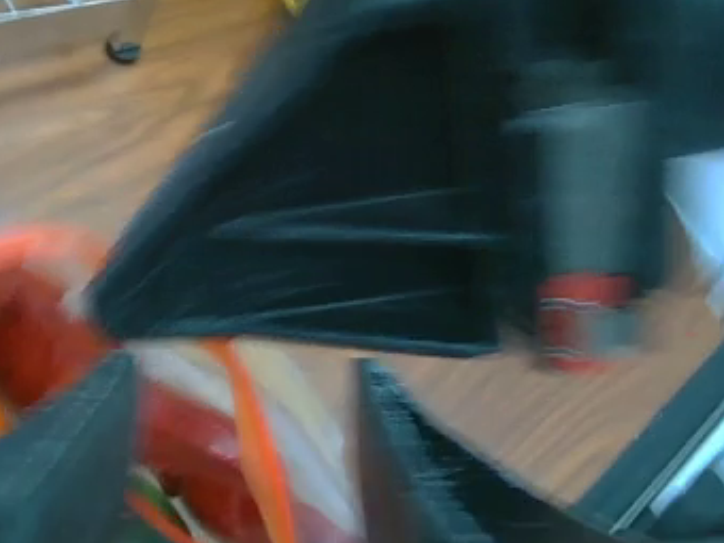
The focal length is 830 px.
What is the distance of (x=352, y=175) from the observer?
0.452 feet

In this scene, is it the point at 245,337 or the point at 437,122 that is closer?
the point at 437,122

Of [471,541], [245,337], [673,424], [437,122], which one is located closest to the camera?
[471,541]

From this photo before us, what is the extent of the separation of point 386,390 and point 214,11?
519 millimetres

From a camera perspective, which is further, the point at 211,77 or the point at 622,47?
the point at 211,77

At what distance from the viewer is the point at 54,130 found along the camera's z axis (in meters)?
0.487

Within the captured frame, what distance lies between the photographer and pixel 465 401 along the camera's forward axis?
55.3 cm

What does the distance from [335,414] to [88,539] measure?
0.394 metres

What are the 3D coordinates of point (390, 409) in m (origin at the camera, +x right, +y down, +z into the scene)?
(0.004, 0.019, 0.118)

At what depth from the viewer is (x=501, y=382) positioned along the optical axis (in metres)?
0.576

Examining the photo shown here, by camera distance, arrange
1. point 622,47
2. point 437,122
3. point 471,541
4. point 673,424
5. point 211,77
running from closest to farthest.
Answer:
point 471,541
point 622,47
point 437,122
point 211,77
point 673,424

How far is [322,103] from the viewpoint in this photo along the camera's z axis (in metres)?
0.131

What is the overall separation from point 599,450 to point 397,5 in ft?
1.729

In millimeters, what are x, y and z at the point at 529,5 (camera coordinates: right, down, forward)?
(22, -35, 111)

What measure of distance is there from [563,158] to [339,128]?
3.6cm

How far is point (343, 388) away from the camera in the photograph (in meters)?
0.512

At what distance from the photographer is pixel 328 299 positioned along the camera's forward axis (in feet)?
0.502

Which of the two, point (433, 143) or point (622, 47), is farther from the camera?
point (433, 143)

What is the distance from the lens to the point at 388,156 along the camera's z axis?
0.444ft

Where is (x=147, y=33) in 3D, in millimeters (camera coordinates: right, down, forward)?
(-147, -164, 553)

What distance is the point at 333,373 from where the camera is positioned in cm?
51.2

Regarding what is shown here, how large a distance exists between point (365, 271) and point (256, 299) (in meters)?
0.021

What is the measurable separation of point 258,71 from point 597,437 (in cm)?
52.0
